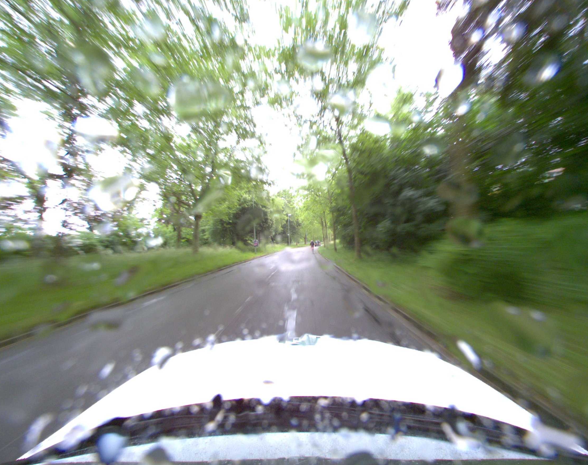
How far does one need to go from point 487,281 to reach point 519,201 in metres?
9.78

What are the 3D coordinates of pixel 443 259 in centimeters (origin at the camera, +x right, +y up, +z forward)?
(317, -56, 535)

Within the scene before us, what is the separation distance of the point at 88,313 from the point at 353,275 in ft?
28.0

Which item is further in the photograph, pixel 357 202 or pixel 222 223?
pixel 222 223

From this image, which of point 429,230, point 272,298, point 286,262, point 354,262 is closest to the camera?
point 272,298

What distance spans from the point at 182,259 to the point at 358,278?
13.2 m

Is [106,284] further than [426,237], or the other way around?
[426,237]

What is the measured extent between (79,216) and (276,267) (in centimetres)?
2923

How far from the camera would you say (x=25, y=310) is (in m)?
6.06

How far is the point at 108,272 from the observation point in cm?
1163

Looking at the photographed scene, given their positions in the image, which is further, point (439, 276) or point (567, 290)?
point (439, 276)

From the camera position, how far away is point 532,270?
5352mm

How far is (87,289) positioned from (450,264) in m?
10.4

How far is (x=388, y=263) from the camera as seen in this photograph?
1226cm

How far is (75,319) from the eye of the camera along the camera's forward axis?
568 centimetres

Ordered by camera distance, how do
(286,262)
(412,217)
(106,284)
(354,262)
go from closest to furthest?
(106,284)
(412,217)
(354,262)
(286,262)

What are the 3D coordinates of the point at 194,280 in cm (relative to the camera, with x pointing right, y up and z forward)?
(-455, -219, 1174)

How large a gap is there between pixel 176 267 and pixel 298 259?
1090 cm

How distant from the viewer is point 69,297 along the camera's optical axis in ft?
23.4

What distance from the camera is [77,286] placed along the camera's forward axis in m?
8.81

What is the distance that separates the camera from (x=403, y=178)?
13262mm

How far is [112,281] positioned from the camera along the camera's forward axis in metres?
10.3

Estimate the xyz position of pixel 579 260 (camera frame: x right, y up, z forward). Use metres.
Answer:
(5.95, -0.58, 5.25)
